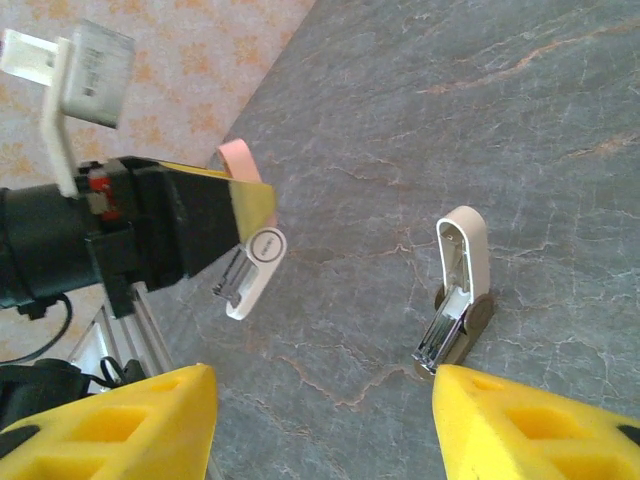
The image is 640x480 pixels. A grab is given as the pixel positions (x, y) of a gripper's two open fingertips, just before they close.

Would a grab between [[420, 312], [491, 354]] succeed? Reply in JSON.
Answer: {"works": true}

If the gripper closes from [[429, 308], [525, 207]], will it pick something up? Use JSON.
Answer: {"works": true}

